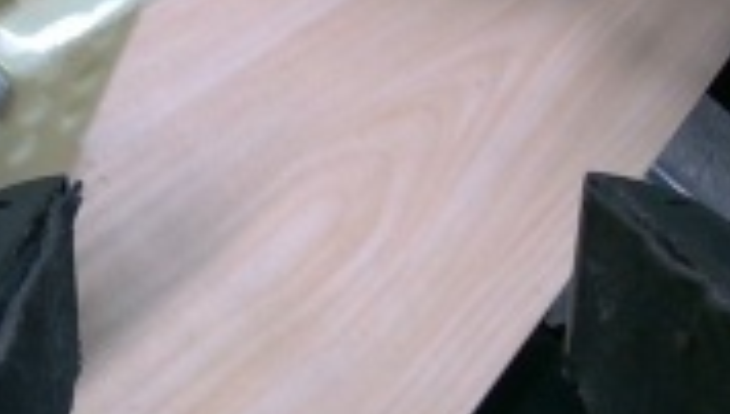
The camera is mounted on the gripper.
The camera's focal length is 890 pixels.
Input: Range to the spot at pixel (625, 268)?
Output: Maybe 9.1 cm.
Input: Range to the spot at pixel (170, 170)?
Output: Maybe 22.1 cm.
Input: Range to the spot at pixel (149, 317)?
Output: Maybe 19.6 cm.
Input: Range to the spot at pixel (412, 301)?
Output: Maybe 23.5 cm.
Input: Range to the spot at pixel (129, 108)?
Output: Maybe 22.6 cm.
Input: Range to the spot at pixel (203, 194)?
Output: Maybe 22.2 cm.
